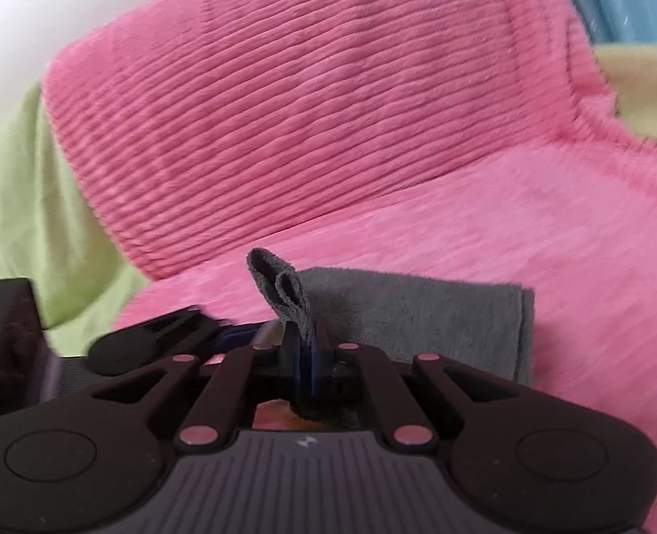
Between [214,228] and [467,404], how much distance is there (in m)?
0.46

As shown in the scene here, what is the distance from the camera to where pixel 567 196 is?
0.31m

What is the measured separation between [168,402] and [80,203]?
21.23 inches

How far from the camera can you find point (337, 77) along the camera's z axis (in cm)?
39.9

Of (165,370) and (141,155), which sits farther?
(141,155)

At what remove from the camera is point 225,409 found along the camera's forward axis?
6.3 cm

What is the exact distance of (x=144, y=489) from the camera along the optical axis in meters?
0.04

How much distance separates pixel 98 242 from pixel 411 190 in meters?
0.49

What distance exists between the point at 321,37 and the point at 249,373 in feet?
1.39

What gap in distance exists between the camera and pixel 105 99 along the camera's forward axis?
1.255 feet

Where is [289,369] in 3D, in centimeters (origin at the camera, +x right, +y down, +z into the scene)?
(-1.0, 2.8, 9.7)

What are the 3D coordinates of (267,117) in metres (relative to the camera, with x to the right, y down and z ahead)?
(-0.074, -0.183, 0.415)

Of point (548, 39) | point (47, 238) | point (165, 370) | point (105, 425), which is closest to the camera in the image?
point (105, 425)

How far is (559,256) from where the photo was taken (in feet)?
0.82

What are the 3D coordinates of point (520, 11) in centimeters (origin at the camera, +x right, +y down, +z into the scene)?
(27.5, -34.4, 35.6)

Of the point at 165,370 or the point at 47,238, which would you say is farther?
the point at 47,238

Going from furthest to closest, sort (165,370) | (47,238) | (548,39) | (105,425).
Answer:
(47,238) → (548,39) → (165,370) → (105,425)

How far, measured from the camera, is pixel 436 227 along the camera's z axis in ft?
1.22

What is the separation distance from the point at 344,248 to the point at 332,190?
96 millimetres

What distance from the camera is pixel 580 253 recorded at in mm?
241

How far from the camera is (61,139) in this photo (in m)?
0.40

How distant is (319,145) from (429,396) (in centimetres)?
40.5

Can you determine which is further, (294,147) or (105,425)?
(294,147)
